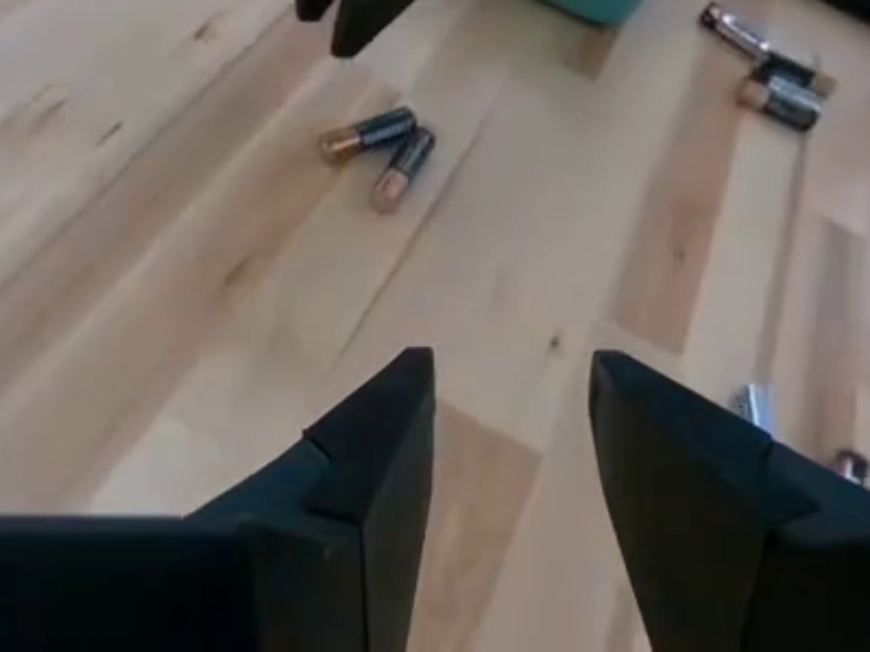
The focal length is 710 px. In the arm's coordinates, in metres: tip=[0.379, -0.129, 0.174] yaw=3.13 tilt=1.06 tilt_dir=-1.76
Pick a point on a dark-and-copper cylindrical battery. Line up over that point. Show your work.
Dark-and-copper cylindrical battery: at (411, 158)
Where the gripper would land: (337, 623)
Offset right in the image ≈ 0.010 m
Offset up in the image ≈ 0.194 m
Image right, in the arm's axes = (cos(yaw), sin(yaw)) = (cos(3.13), sin(3.13)) = (-1.000, 0.012)
Image up, in the arm's axes = (-sin(yaw), cos(yaw)) = (-0.012, -1.000)
Move = offset right × image right + offset up × image up = 0.010 × (-1.000, 0.012) + 0.194 × (-0.012, -1.000) = (-0.012, -0.194) m
New position = tip + move = (0.379, -0.129) + (-0.012, -0.194) = (0.367, -0.323) m
Length of the move = √((-0.012)² + (-0.194)²) = 0.194 m
Lined up already (within 0.02 m)? 0.194 ≥ 0.02, so no
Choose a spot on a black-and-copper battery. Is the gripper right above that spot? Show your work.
Black-and-copper battery: at (775, 97)
Where the gripper would land: (337, 623)
Offset right in the image ≈ 0.233 m
Offset up in the image ≈ 0.302 m
Image right, in the arm's axes = (cos(yaw), sin(yaw)) = (cos(3.13), sin(3.13)) = (-1.000, 0.012)
Image up, in the arm's axes = (-sin(yaw), cos(yaw)) = (-0.012, -1.000)
Move = offset right × image right + offset up × image up = 0.233 × (-1.000, 0.012) + 0.302 × (-0.012, -1.000) = (-0.237, -0.299) m
New position = tip + move = (0.379, -0.129) + (-0.237, -0.299) = (0.142, -0.428) m
Length of the move = √((-0.237)² + (-0.299)²) = 0.382 m
Lined up (within 0.02 m)? 0.382 ≥ 0.02, so no
